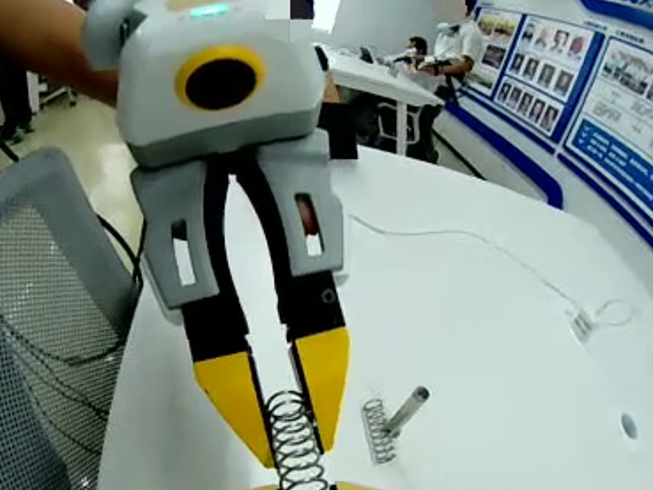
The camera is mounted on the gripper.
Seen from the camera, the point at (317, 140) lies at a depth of 15.4 cm.
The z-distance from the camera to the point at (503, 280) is 52.0 cm.
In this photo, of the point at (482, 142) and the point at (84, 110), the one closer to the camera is the point at (84, 110).
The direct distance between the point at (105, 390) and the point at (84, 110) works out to 377.6 cm.
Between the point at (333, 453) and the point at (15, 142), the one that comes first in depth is the point at (333, 453).
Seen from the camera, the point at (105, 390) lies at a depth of 27.2 cm.
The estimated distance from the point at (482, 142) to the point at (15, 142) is 429.6 cm.
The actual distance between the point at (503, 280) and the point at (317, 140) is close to 46.5 cm.
